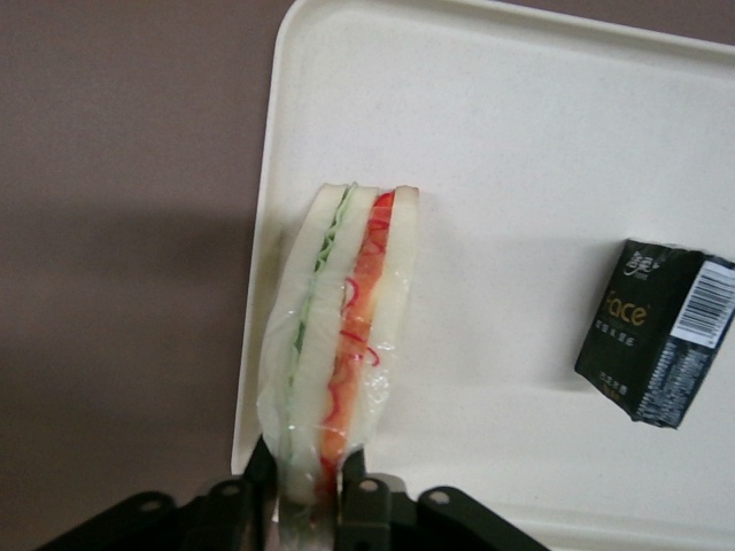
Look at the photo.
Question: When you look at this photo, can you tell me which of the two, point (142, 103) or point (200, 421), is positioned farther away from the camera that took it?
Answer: point (200, 421)

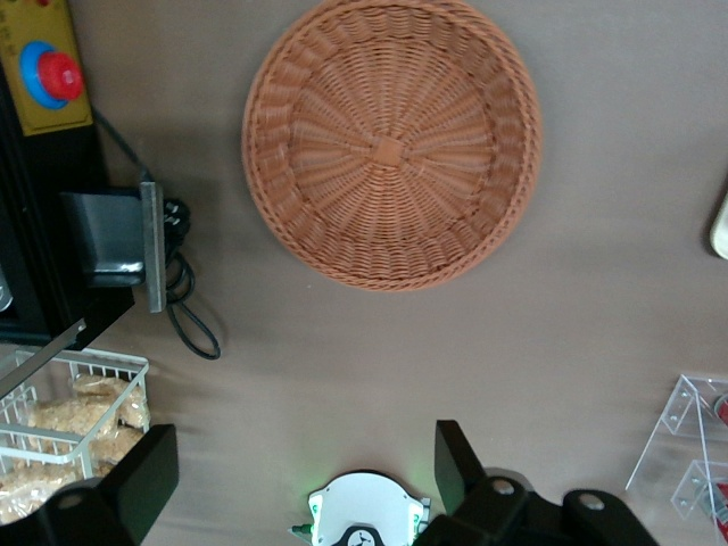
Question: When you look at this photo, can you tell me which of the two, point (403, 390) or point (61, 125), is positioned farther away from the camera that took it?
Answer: point (403, 390)

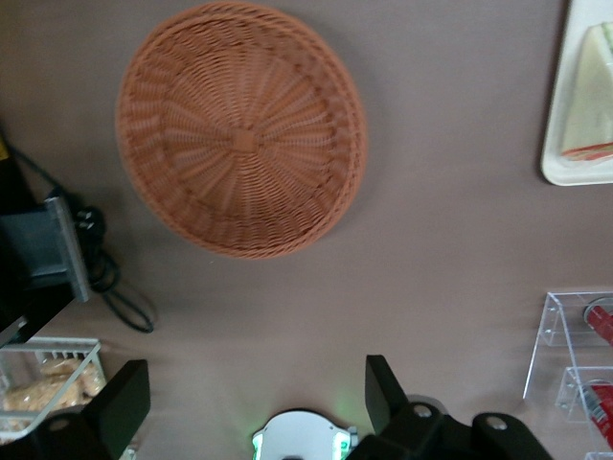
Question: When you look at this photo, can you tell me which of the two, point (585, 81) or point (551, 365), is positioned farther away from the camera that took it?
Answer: point (551, 365)

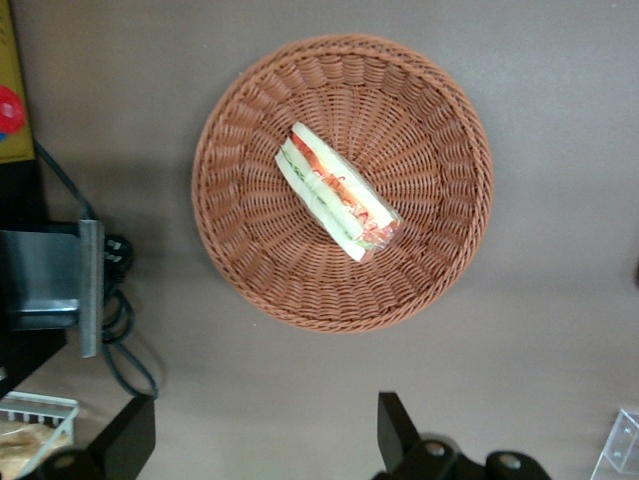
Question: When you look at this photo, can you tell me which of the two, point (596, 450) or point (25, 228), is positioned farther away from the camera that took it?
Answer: point (596, 450)

